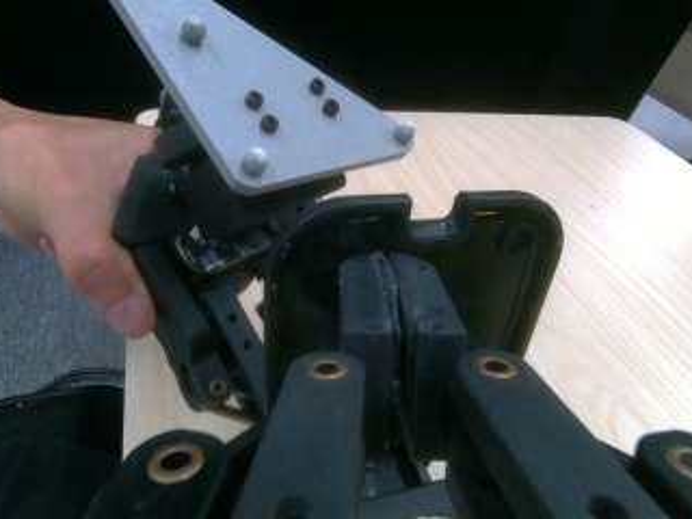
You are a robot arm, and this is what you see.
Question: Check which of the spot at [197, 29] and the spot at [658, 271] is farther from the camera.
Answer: The spot at [658, 271] is the more distant one.

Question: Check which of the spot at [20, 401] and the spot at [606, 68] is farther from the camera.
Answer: The spot at [606, 68] is the more distant one.

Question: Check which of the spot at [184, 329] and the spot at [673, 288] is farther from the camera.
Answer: The spot at [673, 288] is the more distant one.

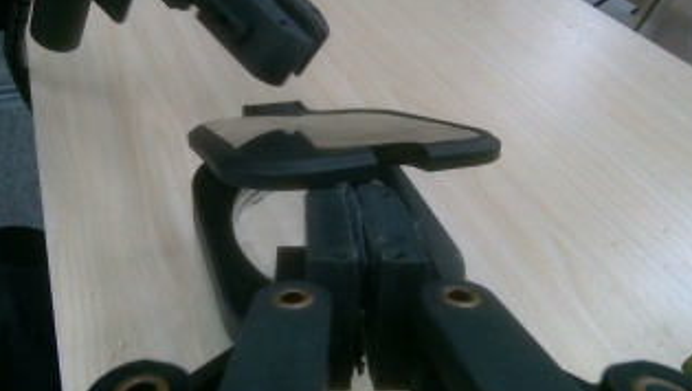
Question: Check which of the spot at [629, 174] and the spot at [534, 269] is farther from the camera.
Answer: The spot at [629, 174] is the more distant one.

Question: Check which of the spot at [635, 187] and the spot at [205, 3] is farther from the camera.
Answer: The spot at [635, 187] is the more distant one.

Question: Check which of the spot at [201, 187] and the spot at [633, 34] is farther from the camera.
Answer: The spot at [633, 34] is the more distant one.

